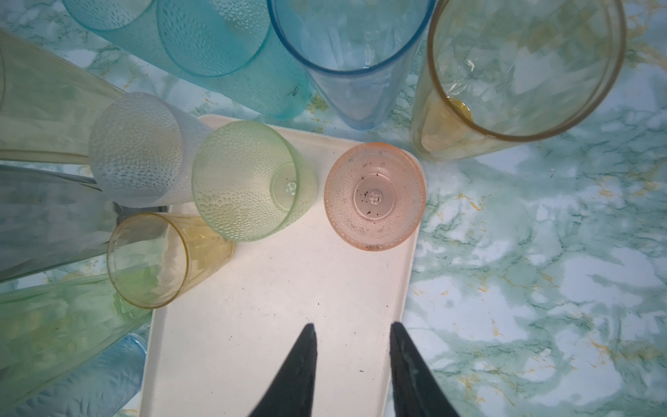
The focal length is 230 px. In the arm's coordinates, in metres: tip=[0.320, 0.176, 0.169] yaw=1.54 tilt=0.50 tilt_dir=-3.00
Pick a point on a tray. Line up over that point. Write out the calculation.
Tray: pixel (270, 343)
Going straight down, the gripper lands at: (362, 256)
Error right in the picture ≈ -0.103 m
Error up in the picture ≈ -0.093 m
Picture right, in the arm's axes = (cos(yaw), sin(yaw)) = (cos(1.54), sin(1.54)) = (0.031, 1.000)
Picture up, in the arm's axes = (-sin(yaw), cos(yaw)) = (-1.000, 0.031)
Move = error right × picture right + error up × picture up = -0.103 × (0.031, 1.000) + (-0.093) × (-1.000, 0.031) = (0.090, -0.106) m
Target = tip + move = (0.320, 0.176) + (0.090, -0.106) = (0.410, 0.070) m
Length of the move = √(0.090² + (-0.106)²) = 0.139 m
Already lined up (within 0.02 m)? 0.139 ≥ 0.02, so no
